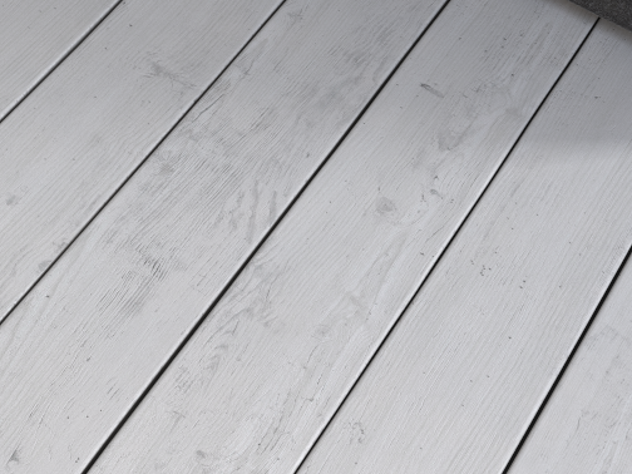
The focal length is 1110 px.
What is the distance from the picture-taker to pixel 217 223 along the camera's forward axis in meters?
1.26

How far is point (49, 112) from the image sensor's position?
1.32 meters

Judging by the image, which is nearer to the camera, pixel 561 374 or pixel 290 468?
pixel 290 468

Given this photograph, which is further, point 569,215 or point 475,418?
point 569,215

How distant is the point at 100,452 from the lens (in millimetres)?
1146

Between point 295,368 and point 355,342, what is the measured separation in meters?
0.07

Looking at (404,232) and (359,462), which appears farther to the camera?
(404,232)

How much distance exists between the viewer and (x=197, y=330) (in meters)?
1.19

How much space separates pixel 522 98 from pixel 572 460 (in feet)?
1.44

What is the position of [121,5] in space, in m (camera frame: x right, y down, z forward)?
(-0.25, -0.29, 1.39)

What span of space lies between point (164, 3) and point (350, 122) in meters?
0.29

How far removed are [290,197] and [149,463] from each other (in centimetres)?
33

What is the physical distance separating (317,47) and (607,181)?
1.26 feet

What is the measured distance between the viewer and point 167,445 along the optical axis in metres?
1.14

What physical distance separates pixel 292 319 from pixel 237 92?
1.00 feet

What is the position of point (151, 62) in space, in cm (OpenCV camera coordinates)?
(-20, -22, 136)

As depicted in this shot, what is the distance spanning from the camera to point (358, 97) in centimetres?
134

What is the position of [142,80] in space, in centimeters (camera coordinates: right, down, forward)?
(-21, -19, 134)

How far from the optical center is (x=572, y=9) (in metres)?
1.41

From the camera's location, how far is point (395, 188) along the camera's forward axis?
128 cm

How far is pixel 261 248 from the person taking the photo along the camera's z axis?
124cm
